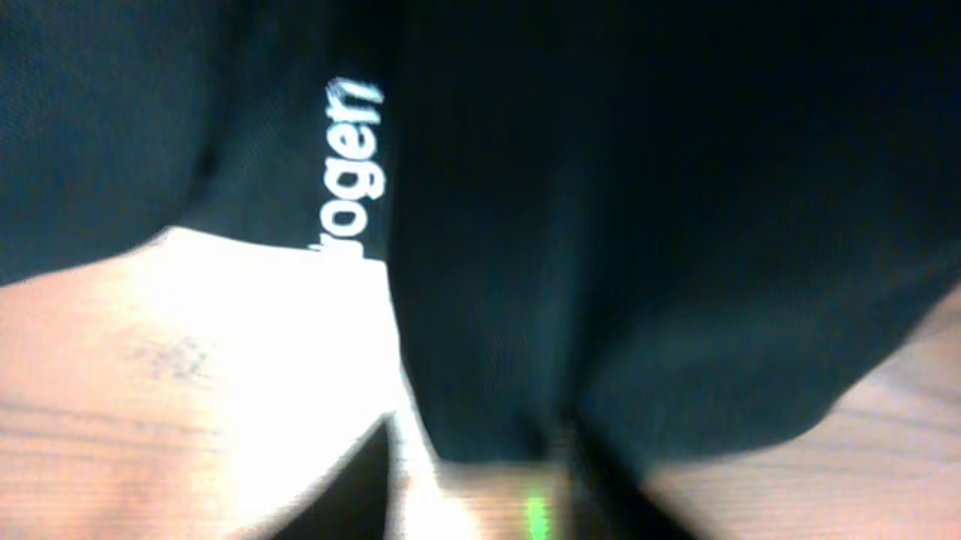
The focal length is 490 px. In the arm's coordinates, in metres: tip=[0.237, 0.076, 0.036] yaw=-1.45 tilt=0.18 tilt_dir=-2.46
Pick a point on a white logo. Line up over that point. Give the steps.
White logo: at (352, 140)
Where the gripper would land: (462, 325)
Offset right in the image ≈ -0.022 m
Offset up in the image ≈ 0.049 m
Image right, in the arm's axes = (cos(yaw), sin(yaw)) = (cos(-1.45), sin(-1.45)) = (0.121, -0.993)
Image up, in the arm's axes = (-sin(yaw), cos(yaw)) = (0.993, 0.121)
Move = offset right × image right + offset up × image up = -0.022 × (0.121, -0.993) + 0.049 × (0.993, 0.121) = (0.046, 0.028) m
New position = tip + move = (0.237, 0.076) + (0.046, 0.028) = (0.283, 0.104) m
Length of the move = √(0.046² + 0.028²) = 0.054 m
Lined up before moving (within 0.02 m)? 0.054 ≥ 0.02, so no
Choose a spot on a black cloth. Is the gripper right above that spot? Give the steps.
Black cloth: at (665, 210)
Where the gripper would land: (462, 325)
Offset right in the image ≈ 0.050 m
Offset up in the image ≈ 0.028 m
Image right, in the arm's axes = (cos(yaw), sin(yaw)) = (cos(-1.45), sin(-1.45)) = (0.121, -0.993)
Image up, in the arm's axes = (-sin(yaw), cos(yaw)) = (0.993, 0.121)
Move = offset right × image right + offset up × image up = 0.050 × (0.121, -0.993) + 0.028 × (0.993, 0.121) = (0.034, -0.046) m
New position = tip + move = (0.237, 0.076) + (0.034, -0.046) = (0.271, 0.030) m
Length of the move = √(0.034² + (-0.046)²) = 0.057 m
Lined up (within 0.02 m)? 0.057 ≥ 0.02, so no
